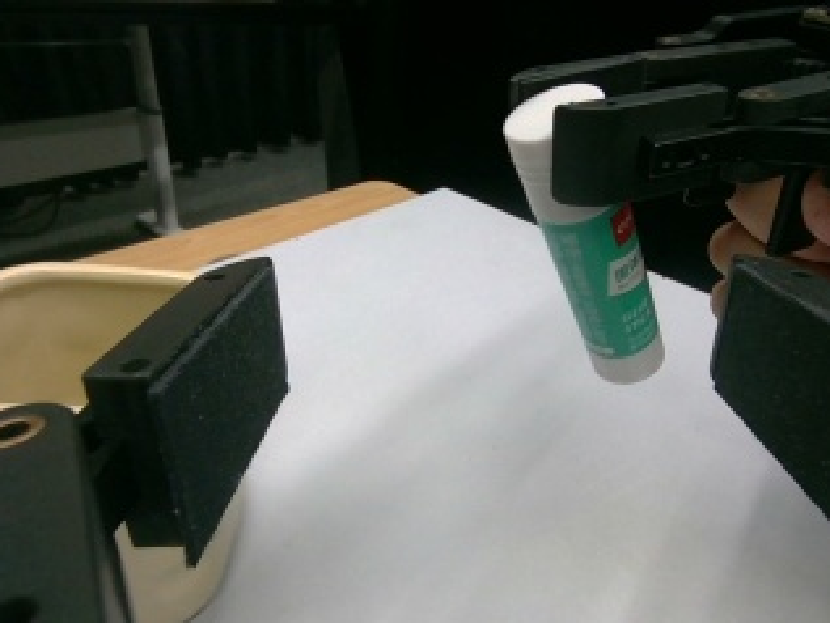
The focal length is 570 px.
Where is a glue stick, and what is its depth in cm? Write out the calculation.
Pixel: (590, 234)
Edge pixels: (548, 246), (632, 225)
Size in pixels = √((632 − 548)² + (246 − 225)²) = 87 px
Physical size ≈ 2.4 cm
Distance from the camera = focal length × physical size ÷ size in pixels = 570 × 2.4 ÷ 87 = 15.7 cm
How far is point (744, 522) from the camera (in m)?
0.276
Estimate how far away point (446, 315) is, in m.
0.409
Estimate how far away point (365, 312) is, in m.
0.400
